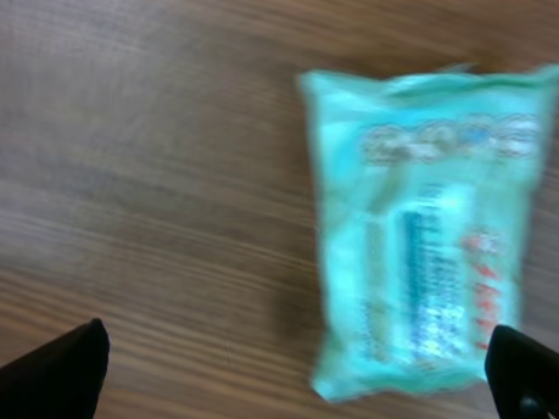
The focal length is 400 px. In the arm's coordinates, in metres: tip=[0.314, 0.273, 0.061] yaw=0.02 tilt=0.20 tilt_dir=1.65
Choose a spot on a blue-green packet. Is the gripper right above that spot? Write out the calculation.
Blue-green packet: pixel (429, 143)
Going straight down, the gripper lands at: (300, 241)
Gap right in the image ≈ 0.047 m
Gap up in the image ≈ 0.042 m
Image right, in the arm's axes = (cos(yaw), sin(yaw)) = (cos(0.02), sin(0.02)) = (1.000, 0.020)
Image up, in the arm's axes = (-sin(yaw), cos(yaw)) = (-0.020, 1.000)
Move = gap right × image right + gap up × image up = 0.047 × (1.000, 0.020) + 0.042 × (-0.020, 1.000) = (0.046, 0.043) m
Goal = tip + move = (0.314, 0.273) + (0.046, 0.043) = (0.360, 0.316) m
Length of the move = √(0.046² + 0.043²) = 0.063 m
Lined up (within 0.02 m)? 0.063 ≥ 0.02, so no
